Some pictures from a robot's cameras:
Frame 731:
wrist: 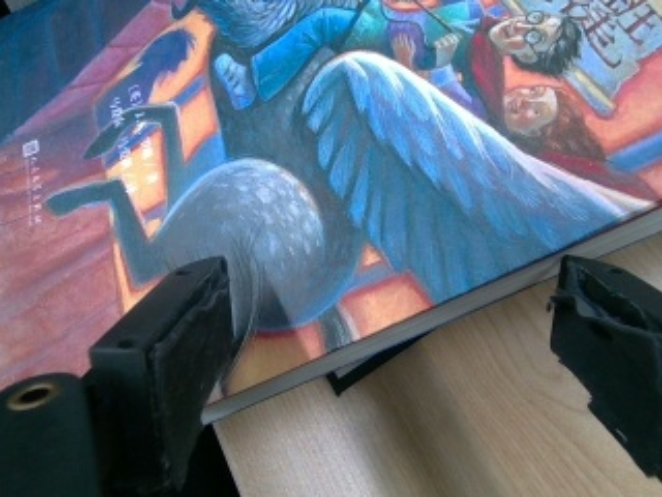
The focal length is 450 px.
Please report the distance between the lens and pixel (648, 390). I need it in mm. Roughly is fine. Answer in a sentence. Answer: Pixel (648, 390) sits about 65 mm away.
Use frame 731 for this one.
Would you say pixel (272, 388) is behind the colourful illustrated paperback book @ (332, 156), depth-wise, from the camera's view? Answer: no
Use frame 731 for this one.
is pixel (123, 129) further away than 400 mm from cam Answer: no
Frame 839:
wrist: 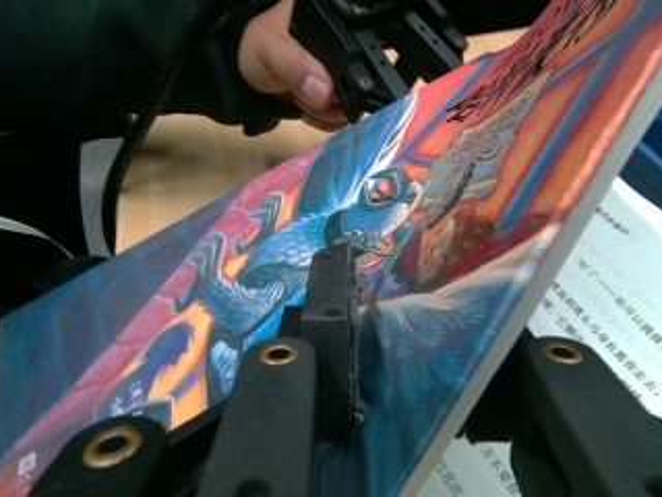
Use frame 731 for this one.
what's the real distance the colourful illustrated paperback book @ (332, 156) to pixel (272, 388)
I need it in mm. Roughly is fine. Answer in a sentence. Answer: The distance is about 65 mm.
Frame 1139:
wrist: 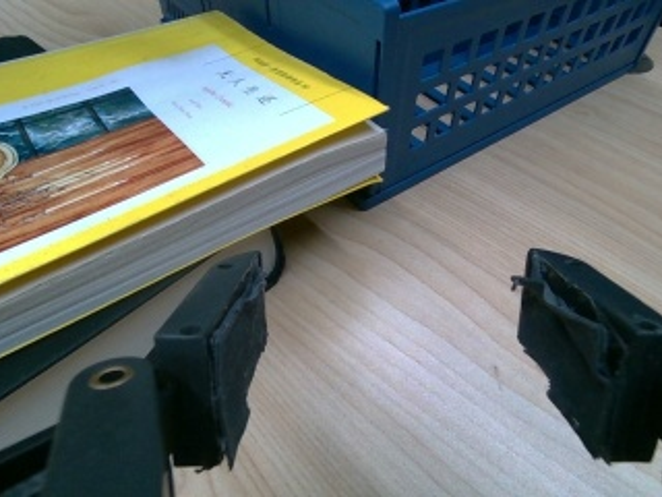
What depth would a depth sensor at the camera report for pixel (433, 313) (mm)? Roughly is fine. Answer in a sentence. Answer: It's about 184 mm away.
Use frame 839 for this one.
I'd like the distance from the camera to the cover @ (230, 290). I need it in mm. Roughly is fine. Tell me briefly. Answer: About 164 mm from the camera.
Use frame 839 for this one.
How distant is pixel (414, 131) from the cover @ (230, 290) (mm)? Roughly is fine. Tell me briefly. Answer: Just about 87 mm.
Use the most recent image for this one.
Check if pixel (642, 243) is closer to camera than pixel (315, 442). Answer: no
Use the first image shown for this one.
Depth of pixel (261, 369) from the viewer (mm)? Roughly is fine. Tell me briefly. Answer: 103 mm.
